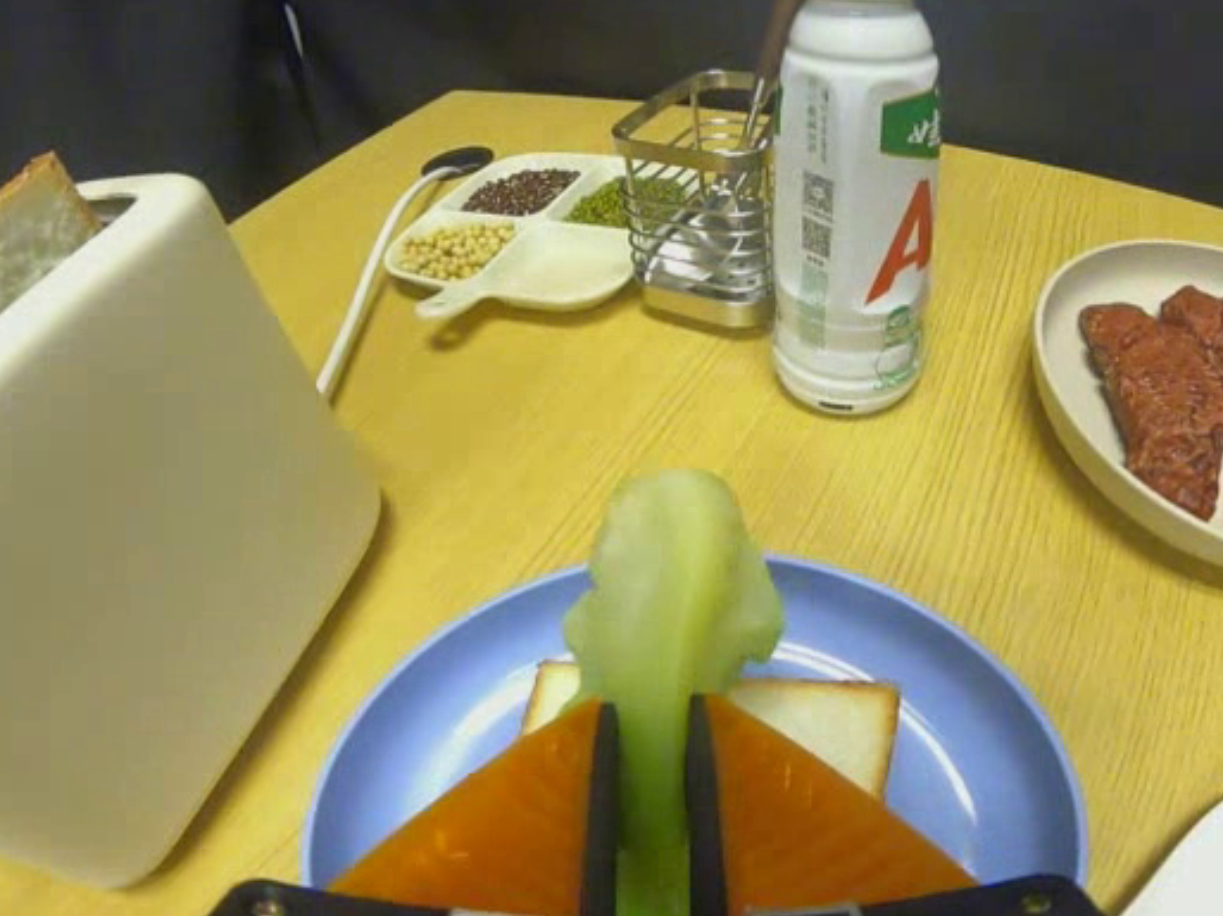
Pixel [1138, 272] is 1.0 inches above the work surface.
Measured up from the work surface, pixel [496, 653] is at 1.1 inches.
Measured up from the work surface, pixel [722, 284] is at 1.1 inches.
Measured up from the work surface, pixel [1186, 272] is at 1.1 inches.
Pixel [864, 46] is 6.6 inches above the work surface.
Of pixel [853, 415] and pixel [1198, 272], pixel [853, 415] is lower.
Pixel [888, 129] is 5.5 inches above the work surface.
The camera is 9.1 inches above the work surface.
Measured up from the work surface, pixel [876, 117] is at 5.7 inches.
